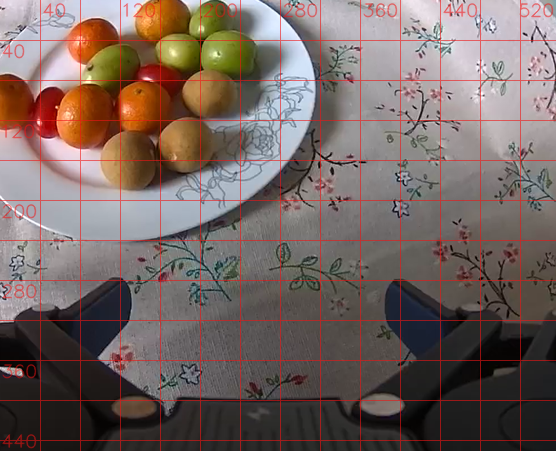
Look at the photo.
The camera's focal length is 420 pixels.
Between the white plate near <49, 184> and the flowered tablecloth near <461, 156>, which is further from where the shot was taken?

flowered tablecloth

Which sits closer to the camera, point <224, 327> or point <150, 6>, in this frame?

point <224, 327>

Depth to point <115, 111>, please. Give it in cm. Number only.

19.9

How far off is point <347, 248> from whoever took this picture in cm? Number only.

20.2

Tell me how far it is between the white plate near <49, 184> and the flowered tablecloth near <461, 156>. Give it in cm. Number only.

22.9

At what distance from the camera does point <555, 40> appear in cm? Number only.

17.5

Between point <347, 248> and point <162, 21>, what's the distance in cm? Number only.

17.0

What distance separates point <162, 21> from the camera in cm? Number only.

22.5

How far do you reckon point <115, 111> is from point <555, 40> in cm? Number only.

24.0

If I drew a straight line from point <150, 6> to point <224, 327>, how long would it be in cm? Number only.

19.2

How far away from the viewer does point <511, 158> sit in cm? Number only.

23.4

